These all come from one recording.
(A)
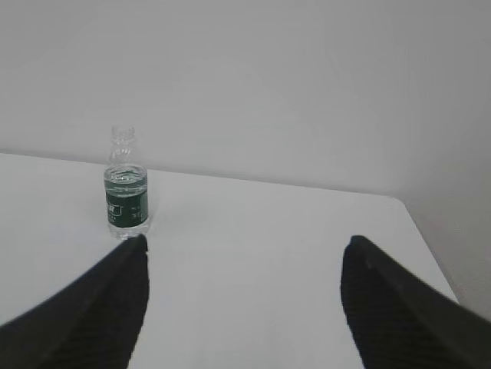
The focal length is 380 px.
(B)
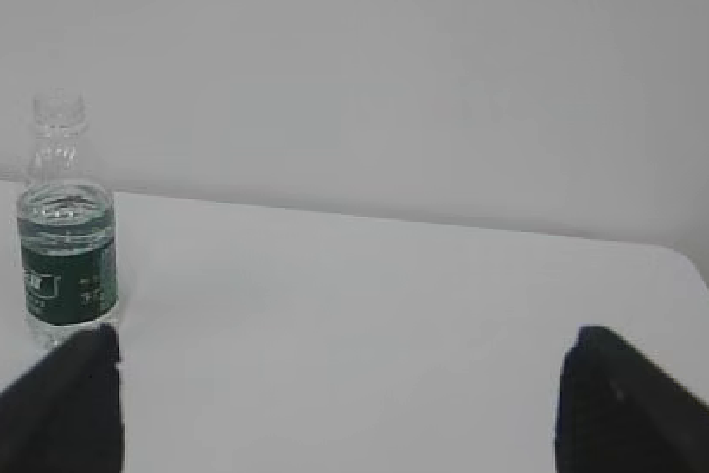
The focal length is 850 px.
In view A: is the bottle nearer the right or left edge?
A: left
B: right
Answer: A
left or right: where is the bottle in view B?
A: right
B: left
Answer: B
